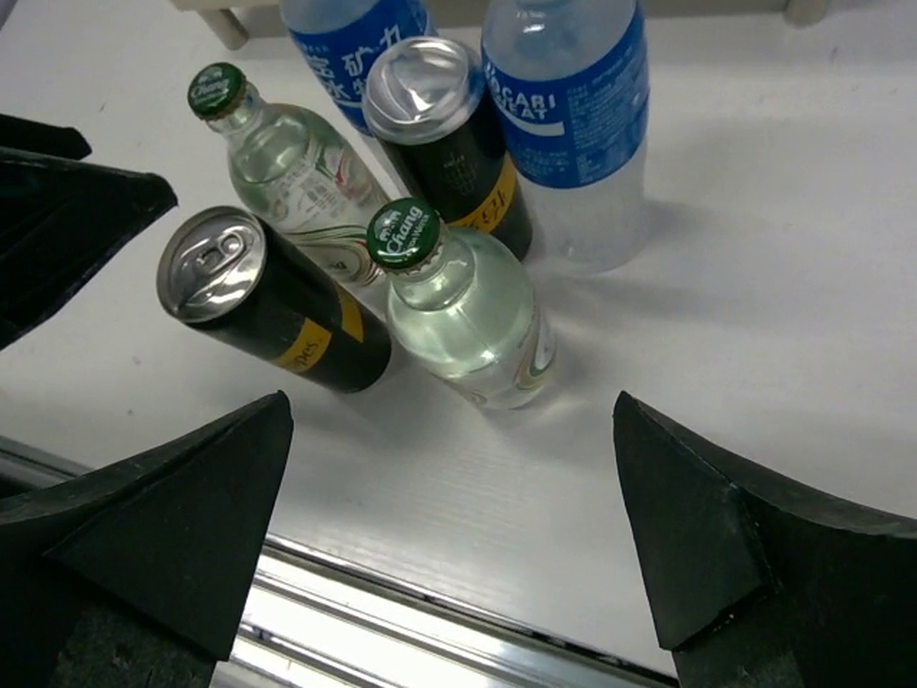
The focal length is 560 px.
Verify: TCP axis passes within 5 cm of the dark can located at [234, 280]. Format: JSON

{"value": false}

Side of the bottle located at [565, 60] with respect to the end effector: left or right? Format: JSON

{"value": "right"}

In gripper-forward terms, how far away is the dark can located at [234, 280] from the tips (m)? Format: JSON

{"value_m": 0.088}

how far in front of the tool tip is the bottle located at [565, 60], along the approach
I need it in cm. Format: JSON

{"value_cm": 12.0}

